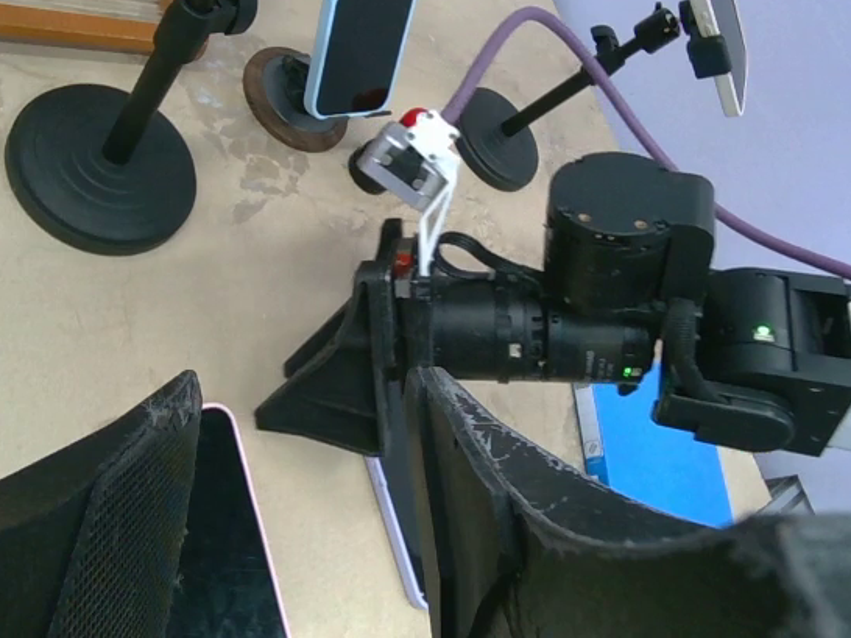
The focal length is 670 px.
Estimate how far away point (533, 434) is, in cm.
55.1
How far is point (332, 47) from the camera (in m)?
0.435
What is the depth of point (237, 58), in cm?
51.3
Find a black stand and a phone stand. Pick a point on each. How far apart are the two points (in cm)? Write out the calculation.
Black stand: pixel (100, 163), depth ≈ 38.8 cm
Phone stand: pixel (275, 77), depth ≈ 51.5 cm
Difference in the image plane ≈ 12.2 cm
Depth difference = 51.5 − 38.8 = 12.7 cm
Distance = √(difference in the image plane² + depth difference²) = √(12.2² + 12.7²) = 17.6 cm
